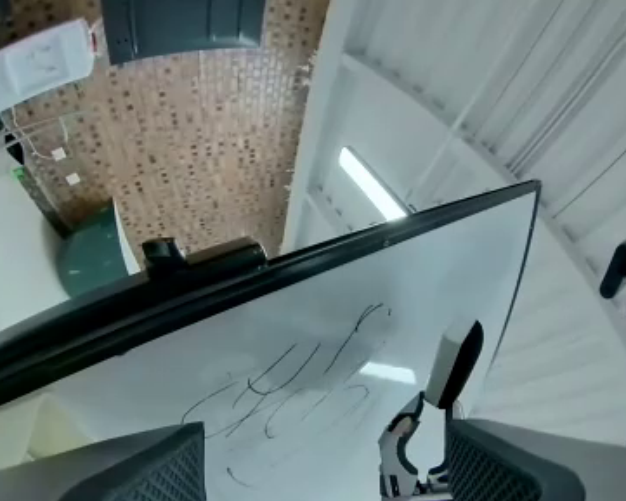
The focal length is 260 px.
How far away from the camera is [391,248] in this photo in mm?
235

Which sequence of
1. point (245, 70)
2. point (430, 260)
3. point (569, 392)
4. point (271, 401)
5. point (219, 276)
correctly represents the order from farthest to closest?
point (245, 70) > point (569, 392) > point (430, 260) > point (271, 401) > point (219, 276)

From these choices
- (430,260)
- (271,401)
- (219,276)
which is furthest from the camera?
(430,260)

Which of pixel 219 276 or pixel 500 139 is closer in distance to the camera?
pixel 219 276

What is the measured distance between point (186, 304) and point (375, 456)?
45.9cm

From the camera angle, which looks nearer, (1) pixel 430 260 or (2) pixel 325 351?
(2) pixel 325 351

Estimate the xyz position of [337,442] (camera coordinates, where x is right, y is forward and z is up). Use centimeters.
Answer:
(2.9, 29.2, -25.8)

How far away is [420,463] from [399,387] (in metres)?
0.557

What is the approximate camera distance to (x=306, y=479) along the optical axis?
28.5 centimetres

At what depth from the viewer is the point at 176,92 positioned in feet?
5.710

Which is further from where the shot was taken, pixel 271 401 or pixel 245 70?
pixel 245 70

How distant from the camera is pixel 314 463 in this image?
28.2 centimetres

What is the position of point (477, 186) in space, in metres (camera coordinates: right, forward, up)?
(1.128, 1.622, 0.479)

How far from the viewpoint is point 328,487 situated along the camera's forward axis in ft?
1.081

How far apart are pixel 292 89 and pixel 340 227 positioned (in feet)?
5.417

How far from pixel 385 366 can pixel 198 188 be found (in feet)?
8.746

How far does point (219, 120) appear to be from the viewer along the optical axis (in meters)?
2.114

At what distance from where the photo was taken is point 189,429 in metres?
0.067

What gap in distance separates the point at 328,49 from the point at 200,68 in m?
1.051

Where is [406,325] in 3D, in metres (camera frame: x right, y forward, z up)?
(0.111, 0.288, -0.087)

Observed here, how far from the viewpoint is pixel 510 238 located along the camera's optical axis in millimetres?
400

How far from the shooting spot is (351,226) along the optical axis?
3234mm

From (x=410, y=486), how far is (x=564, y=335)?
195.3 centimetres
